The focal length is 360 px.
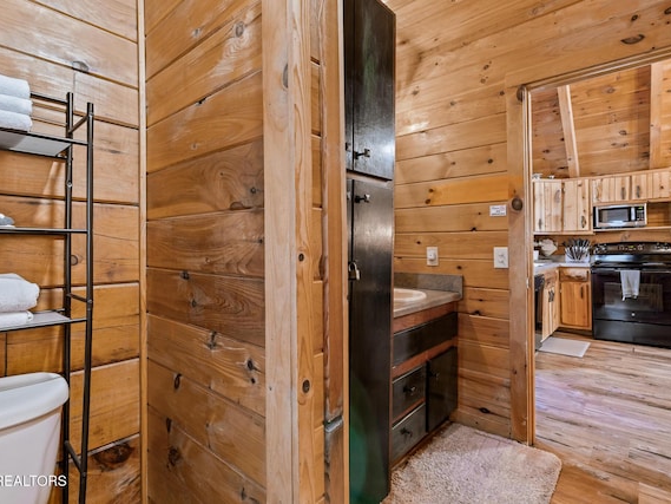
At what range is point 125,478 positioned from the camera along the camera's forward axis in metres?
1.28

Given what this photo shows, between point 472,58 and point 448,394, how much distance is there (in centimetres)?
219

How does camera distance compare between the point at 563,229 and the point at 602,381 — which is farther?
the point at 563,229

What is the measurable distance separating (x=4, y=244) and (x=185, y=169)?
1.87 feet

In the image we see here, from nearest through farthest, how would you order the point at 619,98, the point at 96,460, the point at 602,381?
the point at 96,460
the point at 602,381
the point at 619,98

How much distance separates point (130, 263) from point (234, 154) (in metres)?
0.68

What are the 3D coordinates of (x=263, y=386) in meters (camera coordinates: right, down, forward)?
(-0.17, 0.31, 0.83)

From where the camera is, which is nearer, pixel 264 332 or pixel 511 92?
pixel 264 332

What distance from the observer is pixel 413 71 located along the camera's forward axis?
264 cm

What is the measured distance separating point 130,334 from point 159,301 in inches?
7.3

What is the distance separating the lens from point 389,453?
1.64 m

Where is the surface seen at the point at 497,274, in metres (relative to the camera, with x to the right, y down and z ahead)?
(1.01, 0.14, 2.25)

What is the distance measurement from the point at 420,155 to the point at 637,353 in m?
3.56

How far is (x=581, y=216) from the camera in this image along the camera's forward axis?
16.7 ft

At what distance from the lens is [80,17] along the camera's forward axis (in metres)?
1.19

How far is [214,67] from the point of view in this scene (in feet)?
3.18

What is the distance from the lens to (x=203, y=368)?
102cm

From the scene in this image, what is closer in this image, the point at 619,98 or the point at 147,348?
the point at 147,348

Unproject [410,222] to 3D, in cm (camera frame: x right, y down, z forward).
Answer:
(56, -22, 265)

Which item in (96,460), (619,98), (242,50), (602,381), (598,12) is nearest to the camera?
(242,50)

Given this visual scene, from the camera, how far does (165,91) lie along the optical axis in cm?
120

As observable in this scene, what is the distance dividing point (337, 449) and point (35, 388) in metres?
0.78

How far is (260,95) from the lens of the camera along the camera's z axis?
832 mm
